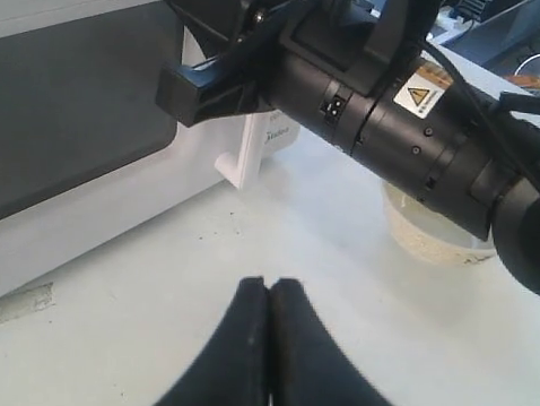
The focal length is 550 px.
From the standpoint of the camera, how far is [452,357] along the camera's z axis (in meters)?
0.412

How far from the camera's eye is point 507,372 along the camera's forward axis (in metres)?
0.411

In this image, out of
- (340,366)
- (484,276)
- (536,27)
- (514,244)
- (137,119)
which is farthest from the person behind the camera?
(536,27)

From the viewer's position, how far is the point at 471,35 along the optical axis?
2658 mm

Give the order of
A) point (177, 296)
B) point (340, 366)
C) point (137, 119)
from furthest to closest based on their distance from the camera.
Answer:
point (177, 296) > point (137, 119) > point (340, 366)

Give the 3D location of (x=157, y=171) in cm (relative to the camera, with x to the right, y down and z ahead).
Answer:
(-8.3, -2.3, 40.8)

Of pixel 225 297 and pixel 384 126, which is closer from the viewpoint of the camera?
pixel 384 126

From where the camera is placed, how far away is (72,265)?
42.1cm

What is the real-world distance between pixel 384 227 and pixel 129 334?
0.241 metres

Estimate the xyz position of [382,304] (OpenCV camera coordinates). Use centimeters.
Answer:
(8.7, 7.8, 43.8)

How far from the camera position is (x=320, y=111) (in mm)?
282

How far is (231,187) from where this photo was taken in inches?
20.21

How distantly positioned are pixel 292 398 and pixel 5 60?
24.4 cm

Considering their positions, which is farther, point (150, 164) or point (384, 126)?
point (150, 164)

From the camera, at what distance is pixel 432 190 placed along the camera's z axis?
0.268m

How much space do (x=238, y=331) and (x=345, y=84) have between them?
19.8cm

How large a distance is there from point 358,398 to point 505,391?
0.371 meters

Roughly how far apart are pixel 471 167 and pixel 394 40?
0.068m

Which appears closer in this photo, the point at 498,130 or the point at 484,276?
the point at 498,130

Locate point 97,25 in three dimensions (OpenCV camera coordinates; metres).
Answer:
(-0.090, -0.092, 0.285)

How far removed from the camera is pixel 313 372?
0.268 ft

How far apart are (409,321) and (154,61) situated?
26.6 cm

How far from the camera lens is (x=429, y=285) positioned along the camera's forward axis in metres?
0.461
